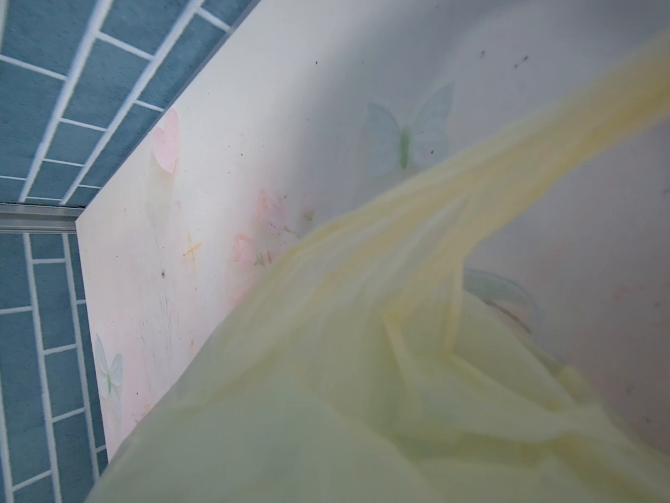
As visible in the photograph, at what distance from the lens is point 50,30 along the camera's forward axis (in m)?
0.22

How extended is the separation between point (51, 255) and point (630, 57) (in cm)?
67.0

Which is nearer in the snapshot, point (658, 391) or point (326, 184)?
point (658, 391)

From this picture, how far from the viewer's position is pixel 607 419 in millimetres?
82

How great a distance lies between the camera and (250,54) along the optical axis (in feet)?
0.63

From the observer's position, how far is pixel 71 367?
0.47 meters

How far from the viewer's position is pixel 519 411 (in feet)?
0.30

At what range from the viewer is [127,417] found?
1.221 feet

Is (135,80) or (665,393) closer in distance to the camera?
(665,393)

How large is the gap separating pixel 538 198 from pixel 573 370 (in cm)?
5.6

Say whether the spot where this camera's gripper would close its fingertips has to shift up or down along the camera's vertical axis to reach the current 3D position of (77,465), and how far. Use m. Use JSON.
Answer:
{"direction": "down", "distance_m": 0.245}

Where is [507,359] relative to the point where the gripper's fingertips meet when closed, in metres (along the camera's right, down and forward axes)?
(0.057, -0.017, 0.005)

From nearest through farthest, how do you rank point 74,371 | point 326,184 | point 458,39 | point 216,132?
point 458,39, point 326,184, point 216,132, point 74,371

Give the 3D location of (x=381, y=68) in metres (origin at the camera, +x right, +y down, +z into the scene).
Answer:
(0.022, -0.079, 0.132)

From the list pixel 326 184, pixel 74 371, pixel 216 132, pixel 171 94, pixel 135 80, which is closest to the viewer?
pixel 326 184

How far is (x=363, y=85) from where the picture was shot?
0.14 m

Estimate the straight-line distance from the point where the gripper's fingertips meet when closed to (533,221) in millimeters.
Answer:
90

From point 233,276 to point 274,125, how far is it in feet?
0.34

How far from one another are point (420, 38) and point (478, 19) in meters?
0.02

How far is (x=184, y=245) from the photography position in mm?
259

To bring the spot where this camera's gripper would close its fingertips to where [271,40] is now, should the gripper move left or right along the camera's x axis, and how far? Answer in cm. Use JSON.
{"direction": "left", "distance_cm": 4.4}

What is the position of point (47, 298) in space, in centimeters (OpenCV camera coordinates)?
(-43.5, 6.8, 46.8)

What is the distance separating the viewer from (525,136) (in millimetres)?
96

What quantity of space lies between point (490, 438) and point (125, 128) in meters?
0.41

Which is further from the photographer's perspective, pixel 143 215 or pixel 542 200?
pixel 143 215

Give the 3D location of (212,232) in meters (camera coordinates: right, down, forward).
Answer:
(-0.094, -0.013, 0.229)

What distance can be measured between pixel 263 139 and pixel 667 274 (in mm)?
194
